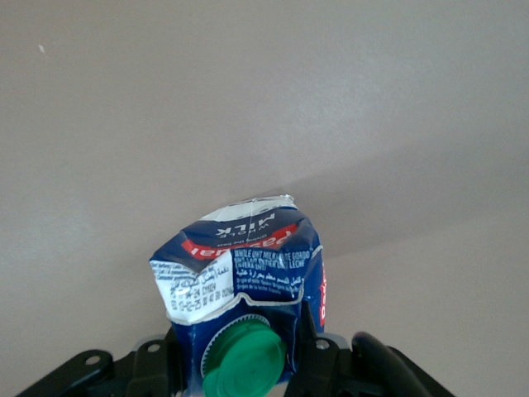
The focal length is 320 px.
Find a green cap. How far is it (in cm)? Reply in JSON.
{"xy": [245, 358], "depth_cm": 12.0}
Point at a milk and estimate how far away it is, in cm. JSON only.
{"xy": [240, 260], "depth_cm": 12.6}
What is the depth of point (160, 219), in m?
0.334
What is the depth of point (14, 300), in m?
0.355
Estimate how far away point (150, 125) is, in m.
0.325
